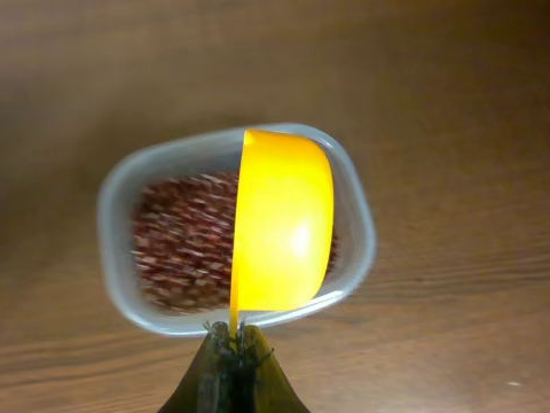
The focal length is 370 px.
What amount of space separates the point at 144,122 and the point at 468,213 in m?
0.283

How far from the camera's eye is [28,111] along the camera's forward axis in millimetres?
311

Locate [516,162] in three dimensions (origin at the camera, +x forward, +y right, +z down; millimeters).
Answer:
(339, 207, -38)

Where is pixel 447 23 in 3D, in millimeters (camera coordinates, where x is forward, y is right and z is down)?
(383, 170, -181)

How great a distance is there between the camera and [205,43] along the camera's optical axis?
1.150ft

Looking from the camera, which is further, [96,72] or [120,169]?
[96,72]

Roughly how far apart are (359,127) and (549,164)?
0.542ft

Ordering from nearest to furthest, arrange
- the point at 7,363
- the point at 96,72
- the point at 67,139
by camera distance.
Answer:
the point at 7,363
the point at 67,139
the point at 96,72

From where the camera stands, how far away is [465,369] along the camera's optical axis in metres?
0.280

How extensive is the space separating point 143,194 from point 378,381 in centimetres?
21.0

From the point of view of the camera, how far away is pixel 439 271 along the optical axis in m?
0.301

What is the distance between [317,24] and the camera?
0.369m

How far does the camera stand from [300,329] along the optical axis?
0.276 m

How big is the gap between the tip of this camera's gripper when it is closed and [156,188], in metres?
0.173

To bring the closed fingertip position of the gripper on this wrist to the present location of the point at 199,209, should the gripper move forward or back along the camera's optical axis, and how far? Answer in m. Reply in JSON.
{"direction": "forward", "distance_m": 0.154}

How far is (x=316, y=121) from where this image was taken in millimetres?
333

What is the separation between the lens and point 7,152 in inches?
11.69

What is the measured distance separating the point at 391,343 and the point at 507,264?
115 mm

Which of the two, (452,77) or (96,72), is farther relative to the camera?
(452,77)

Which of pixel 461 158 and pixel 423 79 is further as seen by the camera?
pixel 423 79

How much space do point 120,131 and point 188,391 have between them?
0.297 m

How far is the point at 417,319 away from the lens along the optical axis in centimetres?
28.8

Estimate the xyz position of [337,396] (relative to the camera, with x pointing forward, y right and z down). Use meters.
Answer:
(0.265, 0.043, 0.133)

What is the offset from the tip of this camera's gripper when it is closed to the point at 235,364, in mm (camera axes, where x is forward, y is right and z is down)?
(-20, 1, -3)

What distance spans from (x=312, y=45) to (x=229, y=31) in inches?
3.18

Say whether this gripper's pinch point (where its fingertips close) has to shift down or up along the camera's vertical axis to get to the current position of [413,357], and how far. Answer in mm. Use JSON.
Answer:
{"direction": "down", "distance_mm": 74}

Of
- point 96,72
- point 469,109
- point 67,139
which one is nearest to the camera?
point 67,139
